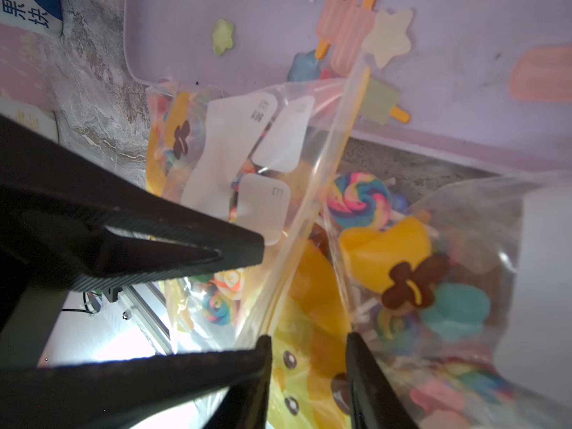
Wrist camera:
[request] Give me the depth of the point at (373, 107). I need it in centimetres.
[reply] approximately 11.0 cm
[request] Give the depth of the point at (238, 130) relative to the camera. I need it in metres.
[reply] approximately 0.097 m
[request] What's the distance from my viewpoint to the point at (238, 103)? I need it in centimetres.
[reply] approximately 10.0 cm
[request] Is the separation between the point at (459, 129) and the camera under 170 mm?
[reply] yep
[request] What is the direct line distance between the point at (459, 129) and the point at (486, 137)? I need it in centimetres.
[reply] approximately 1.0 cm
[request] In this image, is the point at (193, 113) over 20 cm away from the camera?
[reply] nope
